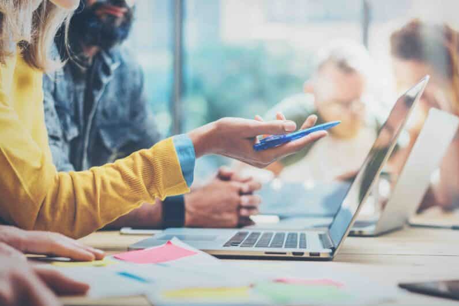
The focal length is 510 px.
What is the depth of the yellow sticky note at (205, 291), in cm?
55.8
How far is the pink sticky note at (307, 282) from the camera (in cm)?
62.0
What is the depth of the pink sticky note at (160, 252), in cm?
79.3
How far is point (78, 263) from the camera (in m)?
0.729
